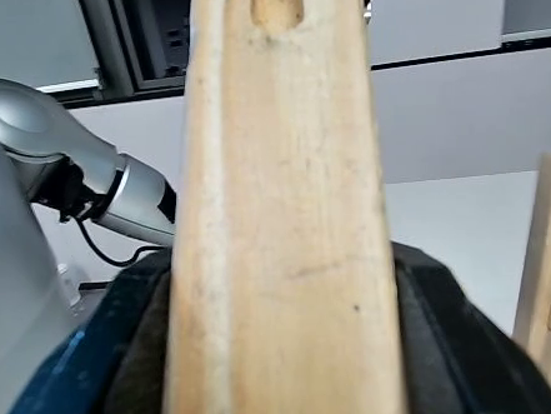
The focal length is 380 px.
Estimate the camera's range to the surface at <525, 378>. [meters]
Its depth is about 0.052 m.

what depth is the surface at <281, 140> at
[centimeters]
Somewhere near 8.0 cm.

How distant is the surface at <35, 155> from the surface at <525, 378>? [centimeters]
About 36.4 cm, straight-line.

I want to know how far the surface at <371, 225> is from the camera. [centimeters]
The depth is 7.3 cm.

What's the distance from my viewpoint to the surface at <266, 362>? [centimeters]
Close to 6.5 cm.

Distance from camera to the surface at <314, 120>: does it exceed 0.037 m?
Yes.

